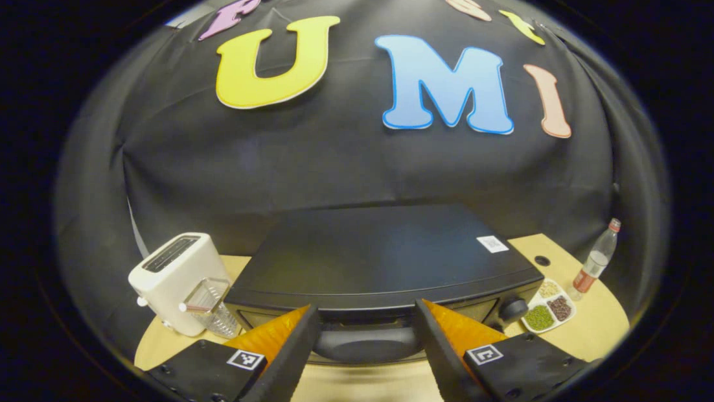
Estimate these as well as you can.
[request] Given pixel (391, 93) and pixel (203, 321), return the one farther from the camera.
[reply] pixel (391, 93)
[request] i need the depth for pixel (262, 78)
[reply] around 38.2 cm
[request] What's the distance from my viewpoint to pixel (193, 286)?
[reply] around 27.3 cm
[request] What distance separates pixel (225, 131) from the camera?
[reply] around 42.0 cm
[request] the depth at pixel (249, 222)?
[reply] around 51.8 cm
[request] What's the range from the camera to pixel (240, 321)?
[reply] around 16.5 cm
[request] Give an estimate of the distance between pixel (203, 321) and pixel (249, 222).
[reply] around 33.4 cm
[request] From pixel (193, 286), how far is pixel (391, 93)?
[reply] around 62.8 cm
